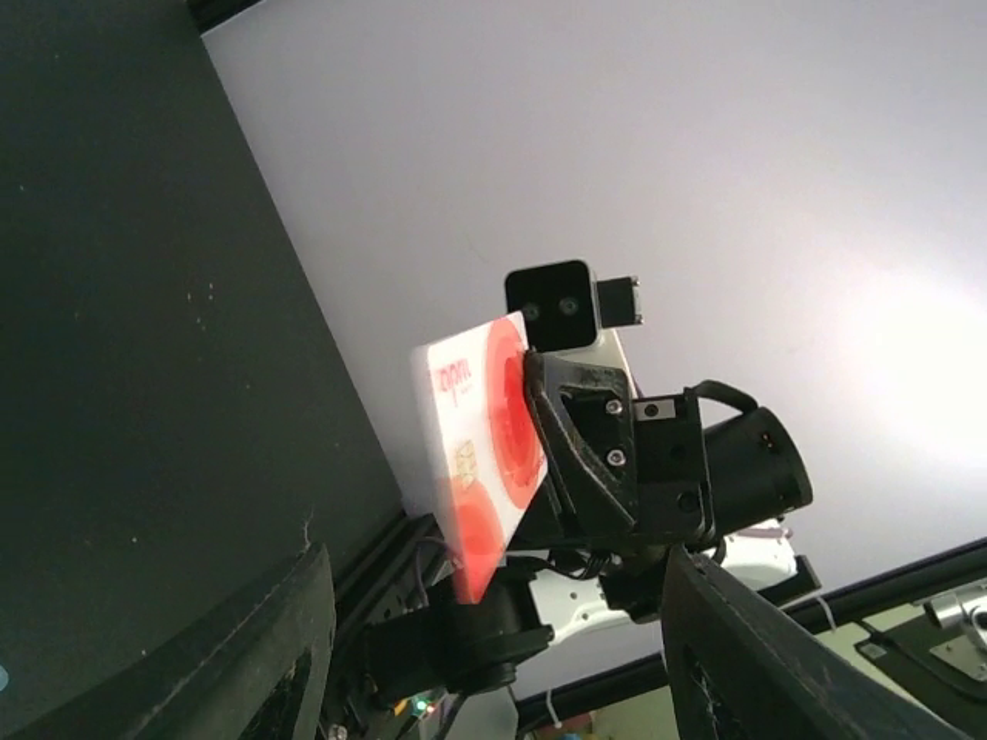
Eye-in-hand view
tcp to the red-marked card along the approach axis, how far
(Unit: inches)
Around 2.0 inches.
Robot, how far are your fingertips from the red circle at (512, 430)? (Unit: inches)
Around 2.8 inches.
